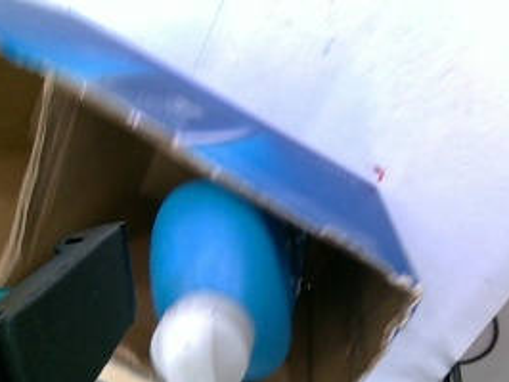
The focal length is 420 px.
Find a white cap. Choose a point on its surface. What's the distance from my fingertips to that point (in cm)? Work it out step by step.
Where the fingertips would meet: pixel (328, 256), depth ≈ 11.4 cm
White cap: pixel (203, 335), depth ≈ 12.8 cm
Ahead = object depth - fingertip depth = 12.8 - 11.4 = 1.4 cm
Right of the fingertips ≈ -3.7 cm
Down from the fingertips ≈ 2.5 cm
Distance = √(ahead² + right² + down²) = √(1.4² + (-3.7)² + 2.5²) = 4.7 cm
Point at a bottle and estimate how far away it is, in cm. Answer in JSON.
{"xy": [222, 279], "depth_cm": 14.8}
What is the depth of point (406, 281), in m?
0.158
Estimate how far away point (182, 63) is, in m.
0.287
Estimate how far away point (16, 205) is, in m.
0.246
